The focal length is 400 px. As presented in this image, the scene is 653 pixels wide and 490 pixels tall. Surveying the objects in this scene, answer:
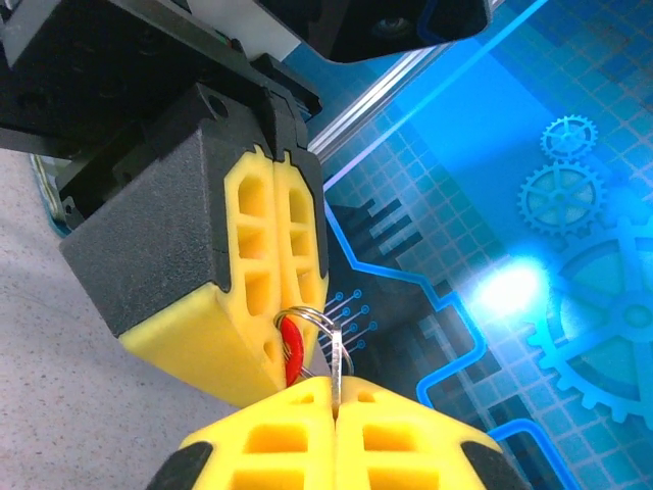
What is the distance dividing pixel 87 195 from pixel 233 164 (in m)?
0.053

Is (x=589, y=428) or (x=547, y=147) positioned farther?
(x=547, y=147)

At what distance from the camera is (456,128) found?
76.9 cm

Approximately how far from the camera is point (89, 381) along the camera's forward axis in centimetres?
42.7

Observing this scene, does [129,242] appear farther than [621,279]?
No

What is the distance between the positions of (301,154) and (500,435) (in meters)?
0.644

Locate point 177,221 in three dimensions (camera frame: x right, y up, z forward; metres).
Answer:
(-0.033, 0.006, 0.087)

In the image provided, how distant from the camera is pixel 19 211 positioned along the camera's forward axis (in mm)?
483

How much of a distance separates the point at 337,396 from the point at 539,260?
0.654 m

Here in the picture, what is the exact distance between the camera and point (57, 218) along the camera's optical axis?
1.656 ft

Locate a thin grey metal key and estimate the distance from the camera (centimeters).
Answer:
(336, 371), 8.3 centimeters

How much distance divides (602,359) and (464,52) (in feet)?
1.998

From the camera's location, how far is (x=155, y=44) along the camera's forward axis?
81 millimetres

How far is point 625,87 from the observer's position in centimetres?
62.2

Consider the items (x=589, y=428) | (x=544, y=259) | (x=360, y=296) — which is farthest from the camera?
(x=360, y=296)

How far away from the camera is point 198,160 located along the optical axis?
0.084 m

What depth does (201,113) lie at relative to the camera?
0.297ft

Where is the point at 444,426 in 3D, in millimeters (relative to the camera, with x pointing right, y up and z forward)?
(20, -30, 68)

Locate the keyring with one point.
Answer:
[311,320]
